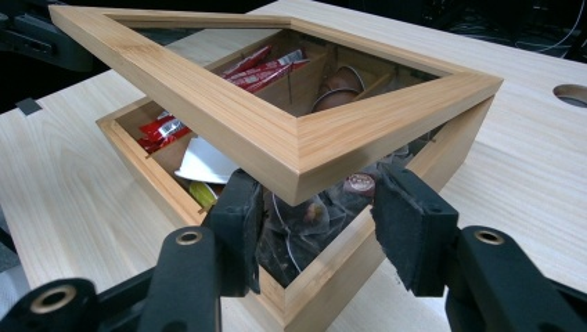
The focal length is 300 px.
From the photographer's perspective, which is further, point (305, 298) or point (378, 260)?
point (378, 260)

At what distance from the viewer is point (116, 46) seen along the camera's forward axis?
0.150 meters

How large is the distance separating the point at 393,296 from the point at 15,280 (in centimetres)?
37.4

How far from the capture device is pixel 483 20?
6.236 ft

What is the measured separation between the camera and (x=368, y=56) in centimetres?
28.2

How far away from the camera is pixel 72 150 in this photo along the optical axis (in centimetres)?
34.1

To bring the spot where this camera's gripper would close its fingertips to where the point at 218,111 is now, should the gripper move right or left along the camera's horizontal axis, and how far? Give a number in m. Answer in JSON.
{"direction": "left", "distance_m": 0.031}

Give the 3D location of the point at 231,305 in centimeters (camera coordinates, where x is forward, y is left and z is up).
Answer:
(20.7, 4.2, -9.7)

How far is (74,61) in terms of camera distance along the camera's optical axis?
201 millimetres

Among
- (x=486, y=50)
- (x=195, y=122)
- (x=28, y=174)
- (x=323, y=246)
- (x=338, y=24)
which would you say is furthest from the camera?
(x=338, y=24)

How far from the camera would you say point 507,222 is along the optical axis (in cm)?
23.6

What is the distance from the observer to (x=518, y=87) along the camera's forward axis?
0.361 metres

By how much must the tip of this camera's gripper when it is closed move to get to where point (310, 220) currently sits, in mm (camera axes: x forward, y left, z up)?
(87, -3, -30)

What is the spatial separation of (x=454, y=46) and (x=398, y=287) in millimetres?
393

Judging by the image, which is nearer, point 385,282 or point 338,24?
point 385,282

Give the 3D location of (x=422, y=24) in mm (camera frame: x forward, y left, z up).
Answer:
(1642, -714, 778)

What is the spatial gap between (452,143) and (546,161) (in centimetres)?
15.1

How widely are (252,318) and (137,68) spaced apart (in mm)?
166

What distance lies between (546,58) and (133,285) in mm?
535

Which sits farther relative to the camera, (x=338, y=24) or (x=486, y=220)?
(x=338, y=24)

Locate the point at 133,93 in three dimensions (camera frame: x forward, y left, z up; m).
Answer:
(0.420, 0.224, 0.102)

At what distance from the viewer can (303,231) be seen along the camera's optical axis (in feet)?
0.653

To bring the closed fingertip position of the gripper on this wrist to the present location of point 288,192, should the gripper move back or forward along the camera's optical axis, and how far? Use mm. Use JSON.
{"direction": "back", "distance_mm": 40}

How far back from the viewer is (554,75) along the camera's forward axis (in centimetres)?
37.4

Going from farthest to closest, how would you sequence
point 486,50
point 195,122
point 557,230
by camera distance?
point 486,50 > point 557,230 > point 195,122

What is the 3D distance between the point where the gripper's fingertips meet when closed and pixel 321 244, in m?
0.095

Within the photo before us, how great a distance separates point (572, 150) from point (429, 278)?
0.317 metres
